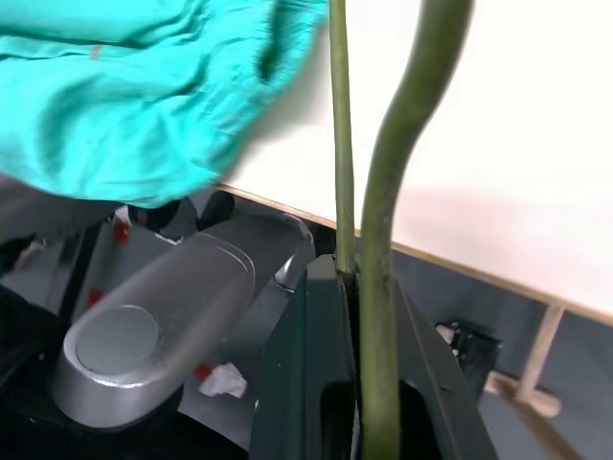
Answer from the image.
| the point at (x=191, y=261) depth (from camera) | 333mm |
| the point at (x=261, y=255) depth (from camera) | 385mm |
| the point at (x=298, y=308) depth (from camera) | 73mm |
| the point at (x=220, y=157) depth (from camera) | 174mm |
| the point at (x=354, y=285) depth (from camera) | 80mm |
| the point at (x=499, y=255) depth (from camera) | 149mm |
